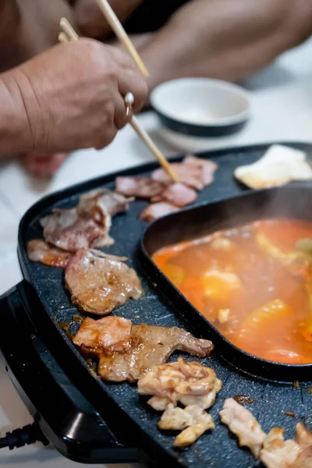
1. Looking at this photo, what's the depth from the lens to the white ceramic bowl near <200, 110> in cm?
It's about 90.2 cm away.
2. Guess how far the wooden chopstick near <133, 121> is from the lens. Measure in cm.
That's 66.1 cm.
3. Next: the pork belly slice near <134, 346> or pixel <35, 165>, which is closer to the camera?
Closer: the pork belly slice near <134, 346>
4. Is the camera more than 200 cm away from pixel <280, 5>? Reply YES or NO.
NO
